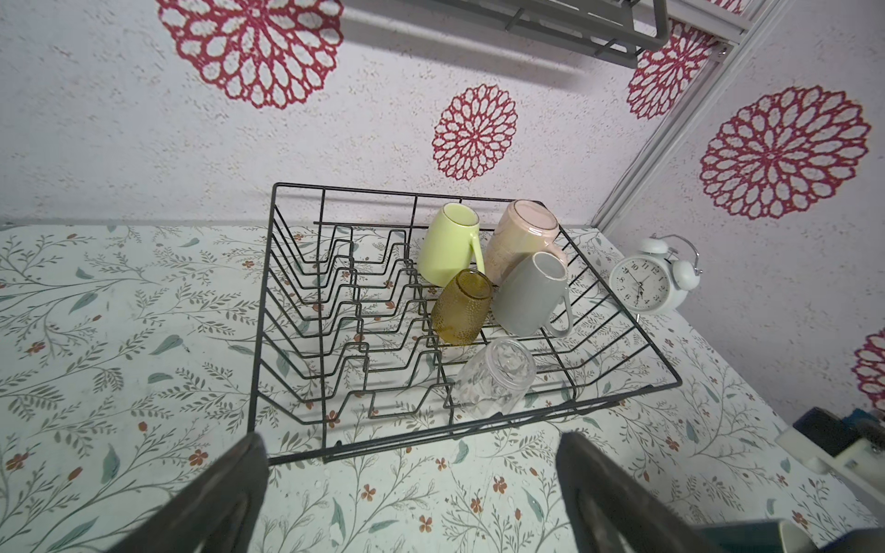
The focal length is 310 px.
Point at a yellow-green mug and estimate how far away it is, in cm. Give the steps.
Pixel: (450, 246)
Opposite edges: (421, 247), (479, 241)
Apparent size = √((479 − 421)² + (247 − 241)²) = 58 px
Physical size ≈ 8.9 cm
Depth = focal length × physical size ÷ apparent size = 310 × 8.9 ÷ 58 = 47.6 cm
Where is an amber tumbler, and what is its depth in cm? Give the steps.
Pixel: (459, 314)
Opposite edges: (445, 342), (479, 271)
Apparent size = √((479 − 445)² + (342 − 271)²) = 79 px
Physical size ≈ 10.0 cm
Depth = focal length × physical size ÷ apparent size = 310 × 10.0 ÷ 79 = 39.2 cm
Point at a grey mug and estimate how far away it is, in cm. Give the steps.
Pixel: (533, 289)
Opposite edges: (531, 254), (531, 334)
Apparent size = 334 − 254 = 80 px
Physical size ≈ 12.0 cm
Depth = focal length × physical size ÷ apparent size = 310 × 12.0 ÷ 80 = 46.5 cm
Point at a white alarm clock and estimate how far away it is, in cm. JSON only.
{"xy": [652, 281], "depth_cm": 54.9}
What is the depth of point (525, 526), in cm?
32.3
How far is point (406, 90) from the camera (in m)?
0.492
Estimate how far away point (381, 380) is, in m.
0.395
